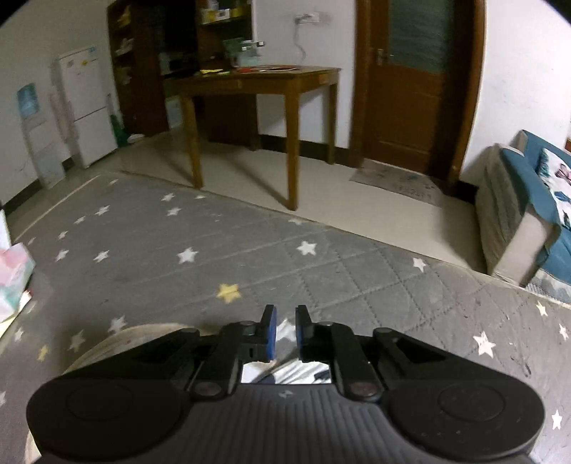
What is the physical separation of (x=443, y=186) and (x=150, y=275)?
2090 mm

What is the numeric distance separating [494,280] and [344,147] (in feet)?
6.080

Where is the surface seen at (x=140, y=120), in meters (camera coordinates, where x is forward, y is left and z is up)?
(2.786, 1.882, 1.655)

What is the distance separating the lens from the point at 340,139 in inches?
74.47

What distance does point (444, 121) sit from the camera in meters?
1.552

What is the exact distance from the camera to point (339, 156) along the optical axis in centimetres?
198.4

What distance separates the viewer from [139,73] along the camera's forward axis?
2.393 meters

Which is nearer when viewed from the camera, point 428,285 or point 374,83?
point 428,285

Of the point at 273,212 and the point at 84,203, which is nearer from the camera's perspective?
the point at 273,212

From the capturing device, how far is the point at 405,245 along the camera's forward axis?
1.299 metres

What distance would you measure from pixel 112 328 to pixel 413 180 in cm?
206.7

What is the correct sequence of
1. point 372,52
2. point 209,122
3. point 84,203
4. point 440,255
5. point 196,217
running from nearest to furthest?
point 196,217 → point 84,203 → point 440,255 → point 372,52 → point 209,122

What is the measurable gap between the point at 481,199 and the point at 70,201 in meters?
1.994

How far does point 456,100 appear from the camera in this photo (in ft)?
4.601

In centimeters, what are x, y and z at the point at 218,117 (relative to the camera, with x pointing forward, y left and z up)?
(225.0, 62.9, 123.6)

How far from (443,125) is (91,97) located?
3503mm

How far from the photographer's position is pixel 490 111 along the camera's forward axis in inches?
46.10

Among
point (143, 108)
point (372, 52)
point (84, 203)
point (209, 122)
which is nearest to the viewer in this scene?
point (84, 203)

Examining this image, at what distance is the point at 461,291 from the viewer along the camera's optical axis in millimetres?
254

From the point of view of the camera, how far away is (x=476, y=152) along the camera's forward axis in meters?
1.397

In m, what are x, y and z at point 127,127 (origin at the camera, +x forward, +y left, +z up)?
(2.860, 2.134, 1.627)

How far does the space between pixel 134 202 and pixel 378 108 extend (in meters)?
1.934

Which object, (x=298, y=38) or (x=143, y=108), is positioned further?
(x=143, y=108)
